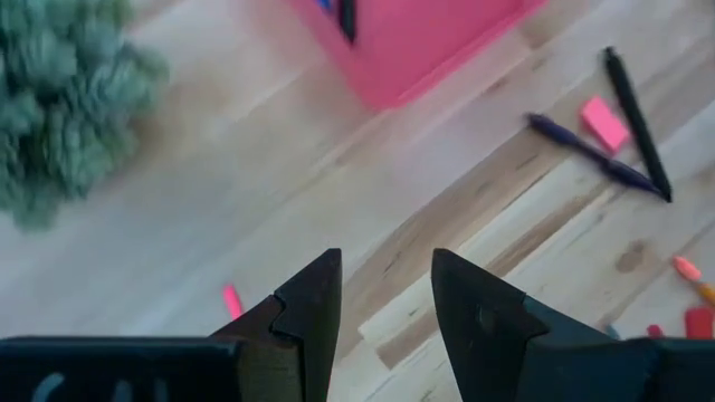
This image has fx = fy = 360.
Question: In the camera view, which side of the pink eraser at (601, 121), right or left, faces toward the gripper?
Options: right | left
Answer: left

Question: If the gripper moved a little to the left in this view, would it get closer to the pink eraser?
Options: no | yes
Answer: no

